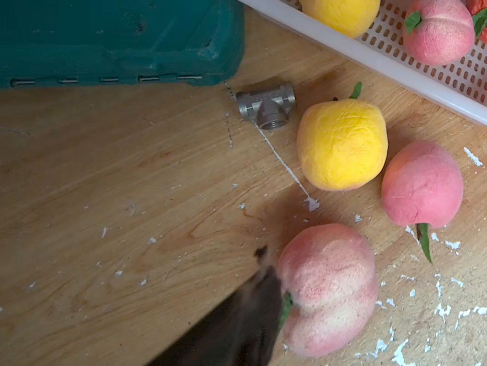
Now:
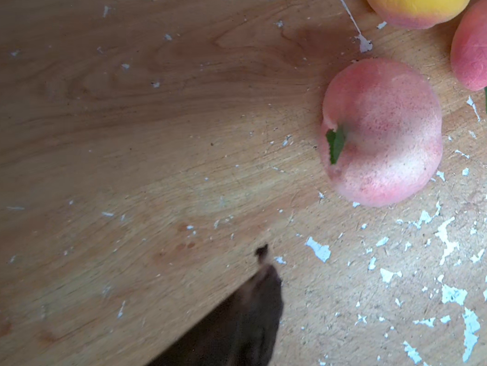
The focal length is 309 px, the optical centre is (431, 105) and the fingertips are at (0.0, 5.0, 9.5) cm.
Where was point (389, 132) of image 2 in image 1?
[323, 295]
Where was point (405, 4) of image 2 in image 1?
[331, 185]
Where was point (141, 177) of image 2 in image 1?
out of view
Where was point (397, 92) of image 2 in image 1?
[326, 260]
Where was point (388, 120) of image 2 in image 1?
[321, 285]
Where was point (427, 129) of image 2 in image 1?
[356, 281]
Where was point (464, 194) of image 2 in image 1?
[414, 314]
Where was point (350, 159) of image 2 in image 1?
[295, 323]
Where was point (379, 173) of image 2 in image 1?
[317, 331]
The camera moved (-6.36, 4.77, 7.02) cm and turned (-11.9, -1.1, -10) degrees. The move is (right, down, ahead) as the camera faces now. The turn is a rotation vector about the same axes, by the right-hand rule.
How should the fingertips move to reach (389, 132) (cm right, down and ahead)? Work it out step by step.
Same point in image 1: (323, 295)
Lens distortion: small
Without the rotation = (323, 295) rotated by (11.9, 1.1, 10) degrees = (316, 197)
Disparity in x = 316 - 389 = -73 px
Pixels from centre = 316 - 431 = -115 px
Depth = (focal length * move right - pixels from centre * move ahead) / disparity = (309 * (-6.36) - (-115) * 7.02) / (-73) = (-1965.24 - (-807.3)) / (-73) = -1157.94 / (-73) = 15.9 cm
Right of the camera = (x - centre x) * depth / focal length = (389 - 431) * 15.9 / 309 = -2.2 cm
Down from the camera = (y - centre y) * depth / focal length = (132 - 105) * 15.9 / 309 = 1.4 cm
From the fingertips = (right, down, depth) - fingertips = (-2.2, 1.4, 15.9) - (0.0, 5.0, 9.5) = (-2.2, -3.6, 6.4) cm
Would closing now pinch that exact spot? no
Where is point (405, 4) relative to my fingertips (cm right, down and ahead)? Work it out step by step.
Same point in image 1: (331, 185)
Lens distortion: small, but non-square pixels can throw off triangulation
Estimated depth ~ 18.1 cm
Right of the camera ~ -1.5 cm
Down from the camera ~ -5.5 cm
From the fingertips = (right, down, depth) - fingertips = (-1.5, -5.5, 18.1) - (0.0, 5.0, 9.5) = (-1.5, -10.5, 8.6) cm
Would closing now pinch that exact spot? no
